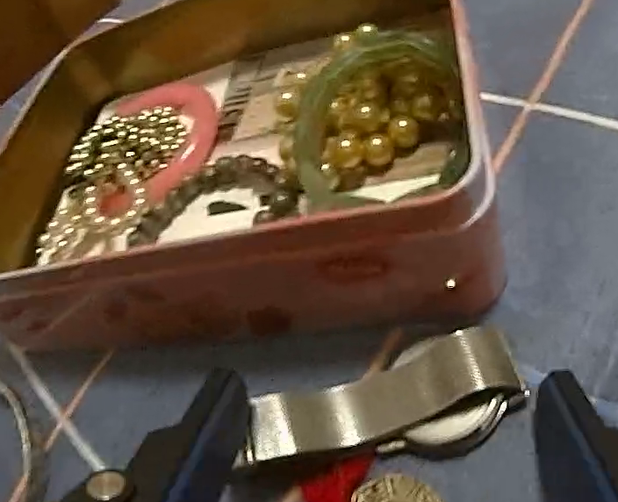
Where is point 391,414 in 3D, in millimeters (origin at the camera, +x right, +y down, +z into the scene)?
(19, 40, 126)

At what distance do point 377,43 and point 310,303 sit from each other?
0.088m

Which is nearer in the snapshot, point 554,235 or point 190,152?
point 554,235

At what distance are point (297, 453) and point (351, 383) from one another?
0.023 metres

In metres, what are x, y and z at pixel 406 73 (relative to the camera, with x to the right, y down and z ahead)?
(0.032, -0.061, 0.176)

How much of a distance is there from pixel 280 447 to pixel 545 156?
121mm

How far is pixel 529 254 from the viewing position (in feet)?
0.476

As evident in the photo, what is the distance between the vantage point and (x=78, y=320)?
0.552ft

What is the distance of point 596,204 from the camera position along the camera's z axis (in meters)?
0.145

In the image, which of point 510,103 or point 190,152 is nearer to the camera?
point 510,103

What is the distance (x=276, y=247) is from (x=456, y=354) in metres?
0.050

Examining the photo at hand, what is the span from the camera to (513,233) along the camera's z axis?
0.151 metres

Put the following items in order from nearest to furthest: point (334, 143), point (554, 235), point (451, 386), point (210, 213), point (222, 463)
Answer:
1. point (222, 463)
2. point (451, 386)
3. point (554, 235)
4. point (334, 143)
5. point (210, 213)

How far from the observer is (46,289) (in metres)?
0.155

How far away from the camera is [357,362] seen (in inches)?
5.79

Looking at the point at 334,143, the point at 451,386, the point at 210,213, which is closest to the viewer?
the point at 451,386

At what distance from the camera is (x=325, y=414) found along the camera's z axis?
13.0 cm

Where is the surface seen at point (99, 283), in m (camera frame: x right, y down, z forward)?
(-0.061, 0.009, 0.147)

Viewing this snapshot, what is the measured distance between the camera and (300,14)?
23.5 cm

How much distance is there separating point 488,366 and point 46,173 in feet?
0.727

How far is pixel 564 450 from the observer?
3.40 inches

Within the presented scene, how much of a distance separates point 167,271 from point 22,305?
6.9 centimetres

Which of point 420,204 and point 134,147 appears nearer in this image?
point 420,204
